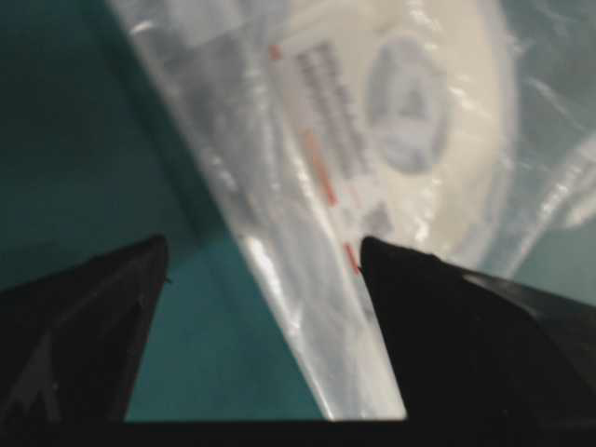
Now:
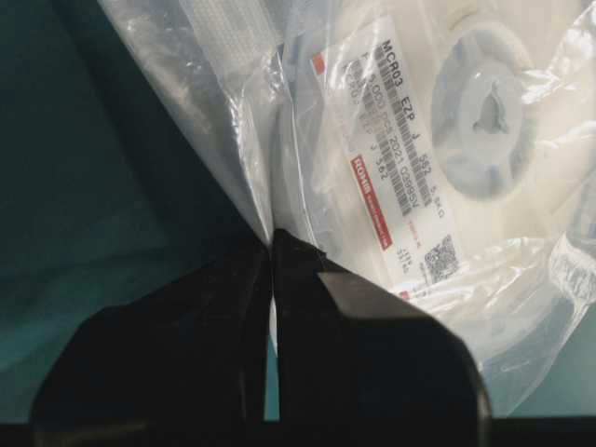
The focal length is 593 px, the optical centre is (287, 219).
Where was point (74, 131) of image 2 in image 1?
[86, 97]
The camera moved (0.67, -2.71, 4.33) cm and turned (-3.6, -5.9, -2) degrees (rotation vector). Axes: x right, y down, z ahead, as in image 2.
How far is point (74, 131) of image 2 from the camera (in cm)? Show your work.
Match in image 1: (86, 97)
Lens distortion: small
With the camera's turn undone = (86, 97) rotated by (3.6, 5.9, 2) degrees = (154, 56)
Parallax in x = 154 - 74 = 80 px
Pixels from centre = 154 - 287 = -133 px
Depth = (focal length * move right - pixels from centre * move ahead) / parallax = (593 * 0.67 - (-133) * 4.33) / 80 = (397.31 - (-575.89)) / 80 = 973.2 / 80 = 12.2 cm
